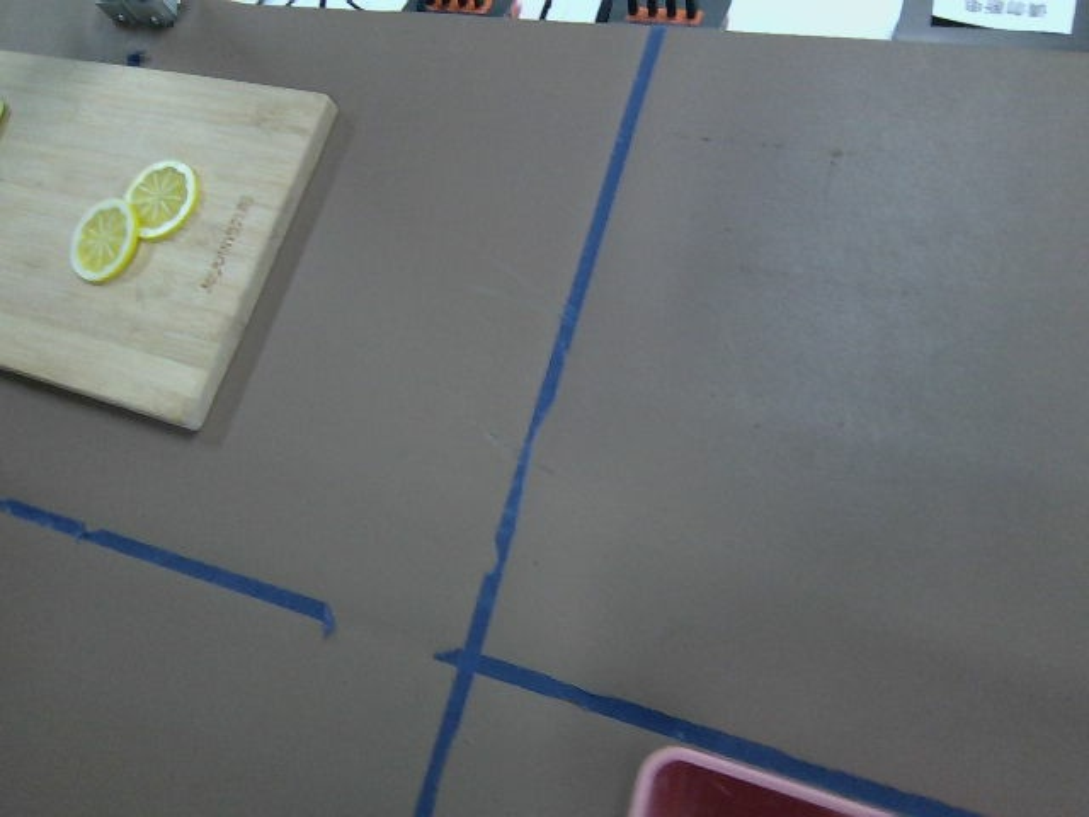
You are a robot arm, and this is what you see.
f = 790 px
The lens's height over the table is 0.415m.
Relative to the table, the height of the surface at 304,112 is 0.015m.
